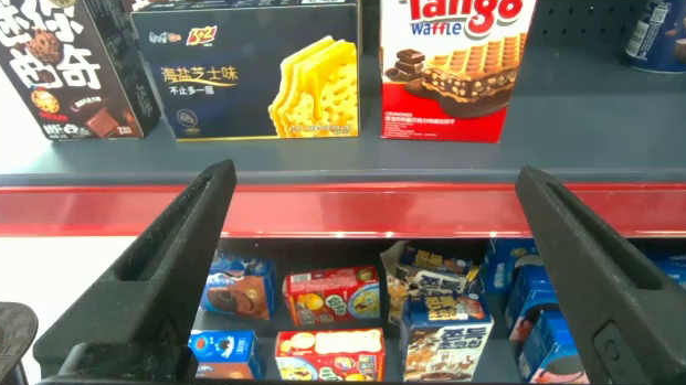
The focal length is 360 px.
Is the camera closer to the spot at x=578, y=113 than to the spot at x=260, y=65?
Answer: no
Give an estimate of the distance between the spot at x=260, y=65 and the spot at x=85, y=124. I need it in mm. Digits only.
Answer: 168
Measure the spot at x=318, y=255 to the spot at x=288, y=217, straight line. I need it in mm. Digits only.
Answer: 365
